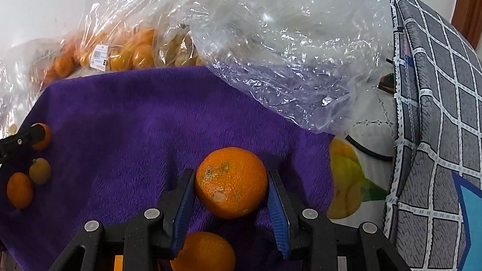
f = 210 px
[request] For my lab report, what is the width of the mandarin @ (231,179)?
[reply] 3.9 cm.
